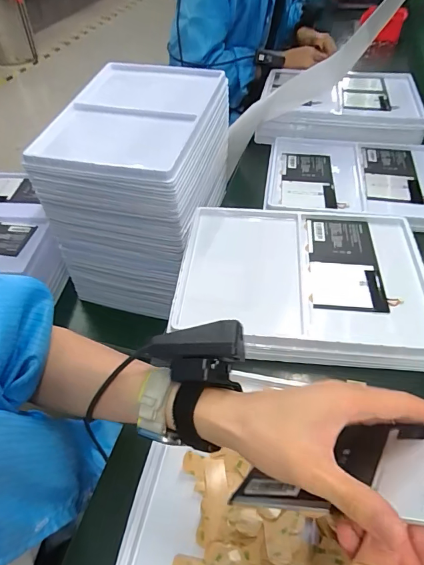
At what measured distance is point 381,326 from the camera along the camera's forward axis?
0.476 m

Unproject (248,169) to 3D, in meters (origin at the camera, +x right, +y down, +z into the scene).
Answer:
(0.078, -0.243, 0.846)

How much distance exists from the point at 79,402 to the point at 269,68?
88.1 centimetres

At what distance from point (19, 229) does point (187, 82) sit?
45.2 cm

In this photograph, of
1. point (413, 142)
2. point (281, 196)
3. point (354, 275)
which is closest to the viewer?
point (354, 275)

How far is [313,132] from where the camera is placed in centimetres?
78.8

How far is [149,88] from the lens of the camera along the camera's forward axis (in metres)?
0.798

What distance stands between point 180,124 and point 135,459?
0.504 metres

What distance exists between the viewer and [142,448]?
0.419m

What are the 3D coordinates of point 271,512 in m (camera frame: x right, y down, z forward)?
(0.053, 0.207, 0.354)

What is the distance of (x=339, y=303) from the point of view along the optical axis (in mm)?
490

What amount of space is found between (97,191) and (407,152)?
58.7 centimetres

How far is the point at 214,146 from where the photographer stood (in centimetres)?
73.4

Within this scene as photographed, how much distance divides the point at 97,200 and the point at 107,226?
0.175 feet

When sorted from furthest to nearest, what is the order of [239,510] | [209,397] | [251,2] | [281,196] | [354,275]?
[251,2]
[281,196]
[354,275]
[239,510]
[209,397]

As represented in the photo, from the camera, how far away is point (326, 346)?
1.482 ft

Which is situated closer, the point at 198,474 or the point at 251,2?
the point at 198,474

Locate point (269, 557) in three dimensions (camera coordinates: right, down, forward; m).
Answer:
(0.048, 0.229, 0.328)

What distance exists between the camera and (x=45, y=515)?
0.310 m

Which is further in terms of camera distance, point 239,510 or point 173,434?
point 239,510

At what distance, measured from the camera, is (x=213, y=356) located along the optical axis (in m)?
0.291

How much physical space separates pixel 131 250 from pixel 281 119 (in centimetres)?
39.6

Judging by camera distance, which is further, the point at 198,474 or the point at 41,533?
the point at 198,474
